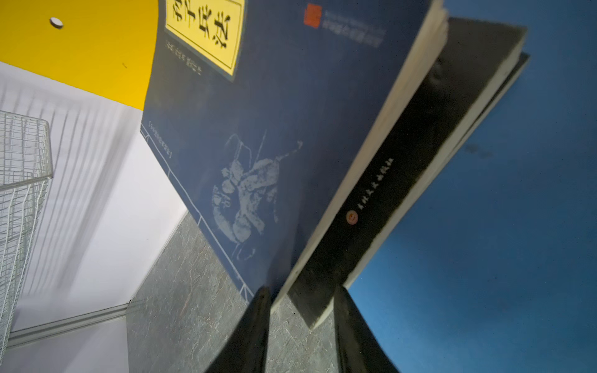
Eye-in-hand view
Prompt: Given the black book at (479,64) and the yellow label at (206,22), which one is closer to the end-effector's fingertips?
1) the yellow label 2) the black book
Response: 2) the black book

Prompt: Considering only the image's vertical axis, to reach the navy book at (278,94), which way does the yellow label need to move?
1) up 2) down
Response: 2) down

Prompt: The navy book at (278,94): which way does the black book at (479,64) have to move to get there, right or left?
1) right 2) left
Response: 2) left

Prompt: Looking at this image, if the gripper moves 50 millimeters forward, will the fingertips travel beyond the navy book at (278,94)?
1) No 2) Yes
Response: 2) Yes

